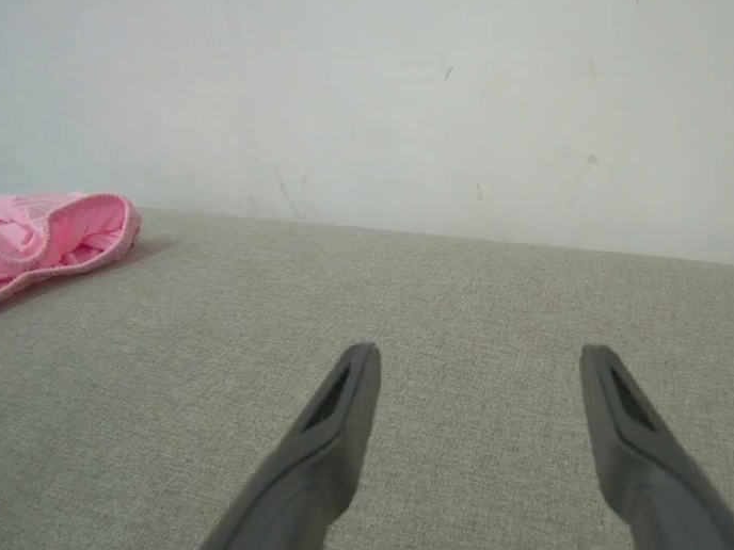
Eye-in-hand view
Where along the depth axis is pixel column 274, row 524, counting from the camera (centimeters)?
7.0
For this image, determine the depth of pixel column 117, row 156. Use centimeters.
85.5
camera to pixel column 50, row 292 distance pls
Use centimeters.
47.2
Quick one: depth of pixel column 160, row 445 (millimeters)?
292
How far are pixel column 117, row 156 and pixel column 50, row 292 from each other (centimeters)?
43.6
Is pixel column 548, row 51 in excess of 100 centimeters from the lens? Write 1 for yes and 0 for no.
0
